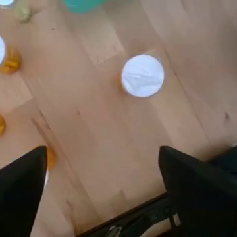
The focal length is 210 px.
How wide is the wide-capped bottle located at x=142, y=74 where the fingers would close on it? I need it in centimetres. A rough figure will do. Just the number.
4
